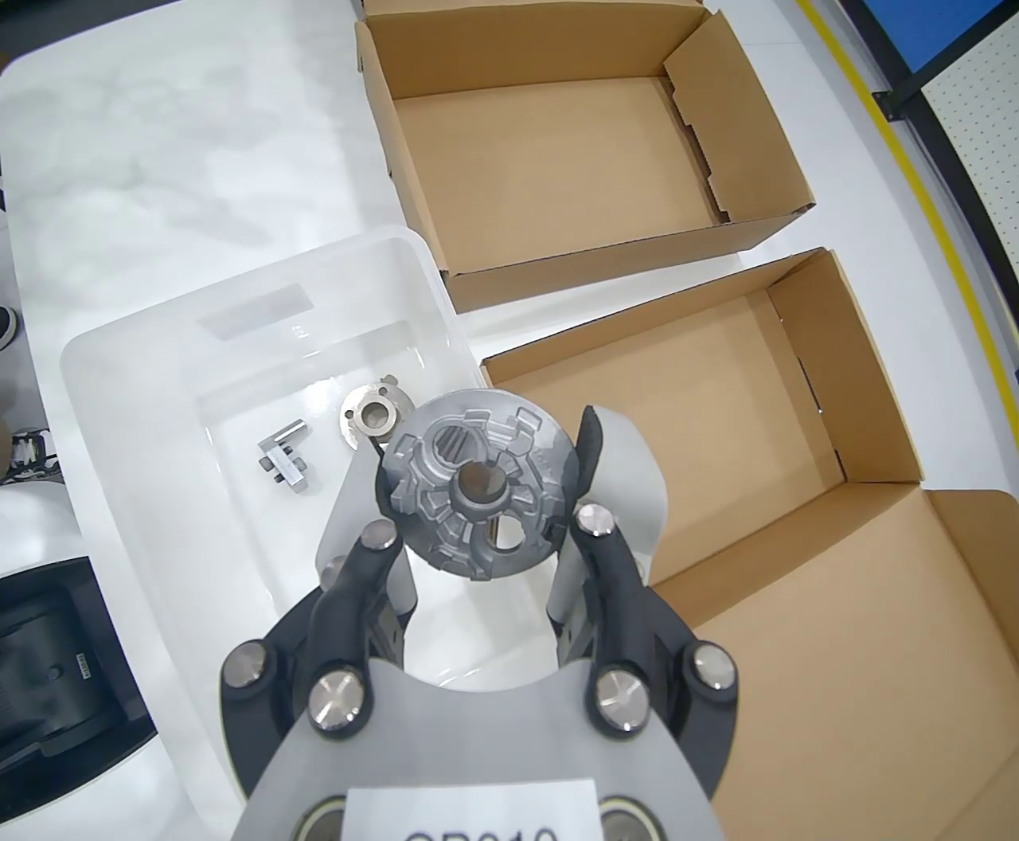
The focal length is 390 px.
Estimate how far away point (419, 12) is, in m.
0.266
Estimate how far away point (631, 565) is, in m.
0.079
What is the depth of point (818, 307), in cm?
32.4
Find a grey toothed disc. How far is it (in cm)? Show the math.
Location: (478, 494)
Opposite edges: (464, 390), (504, 575)
Span in the image = sqrt((504 - 464)**2 + (575 - 390)**2) = 189 px
Real span ~ 5.3 cm
Depth = focal length * real span / span in the image = 390 * 5.3 / 189 = 10.9 cm
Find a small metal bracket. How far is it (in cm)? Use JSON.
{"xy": [284, 463], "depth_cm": 26.8}
